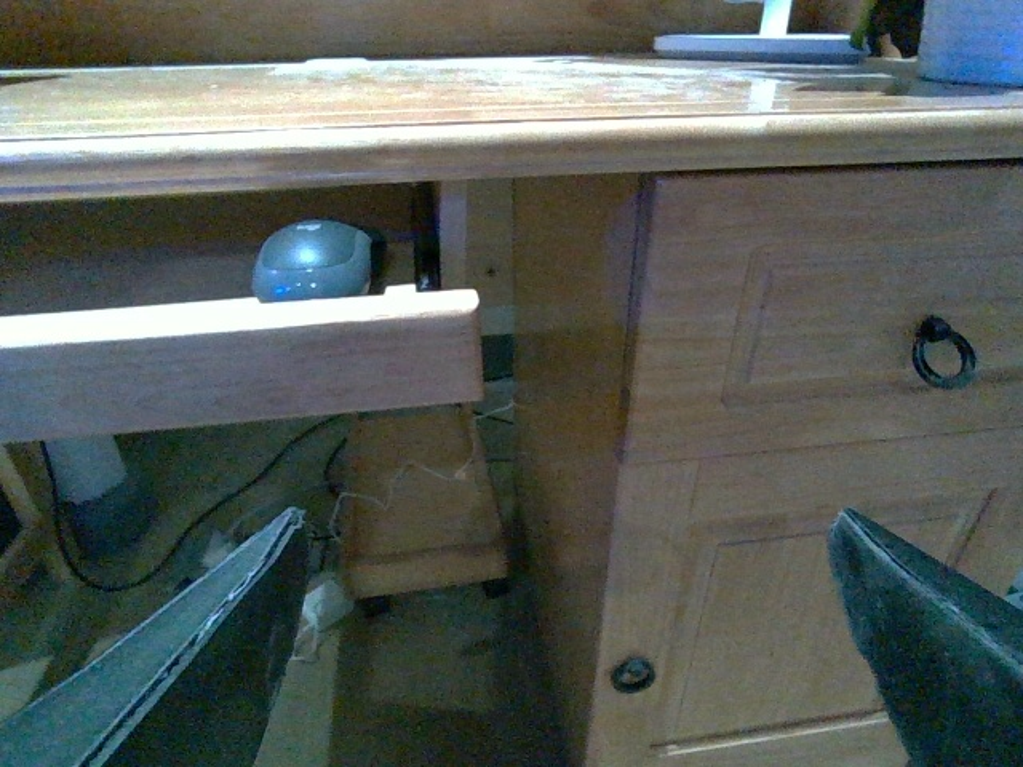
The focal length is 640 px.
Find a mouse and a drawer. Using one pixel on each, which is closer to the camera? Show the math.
Mouse: pixel (317, 256), depth ≈ 28.7 cm
Drawer: pixel (787, 286), depth ≈ 38.1 cm
Compare the depths: 28.7 < 38.1
Answer: mouse
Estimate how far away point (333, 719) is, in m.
0.882
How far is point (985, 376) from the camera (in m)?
0.445
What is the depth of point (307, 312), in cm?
25.5
